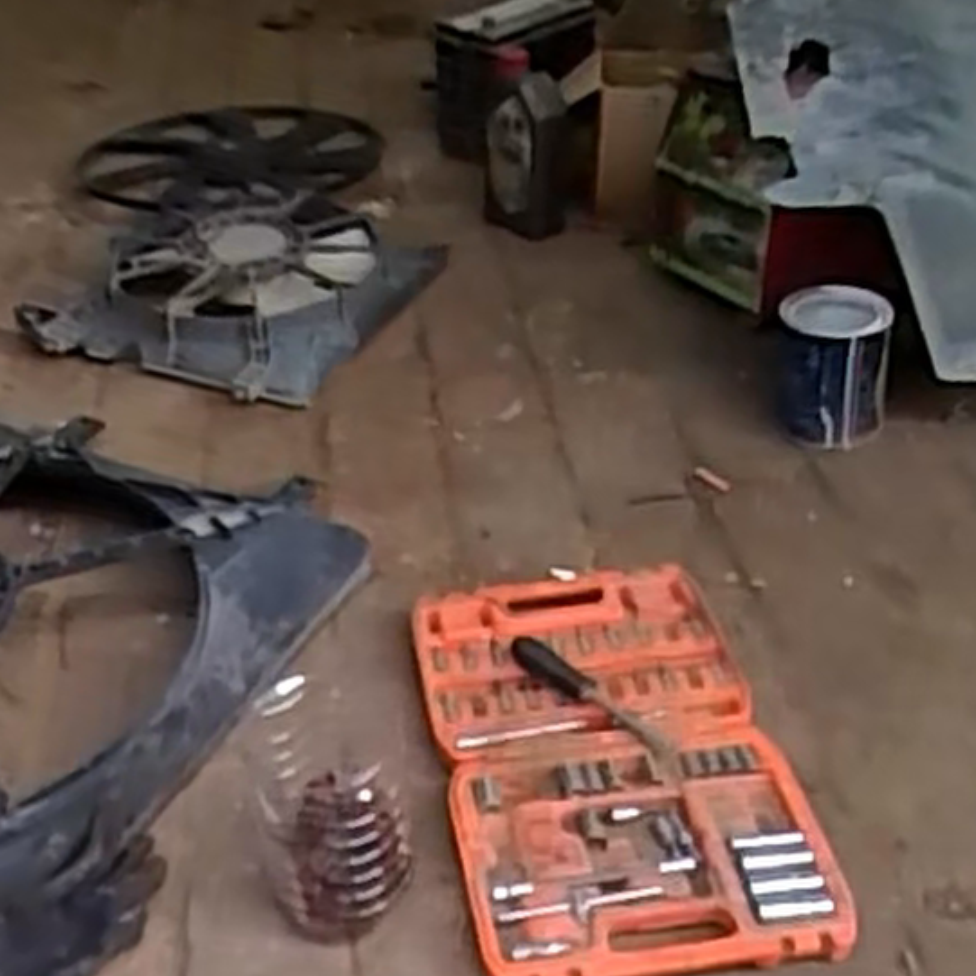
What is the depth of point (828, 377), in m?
1.309
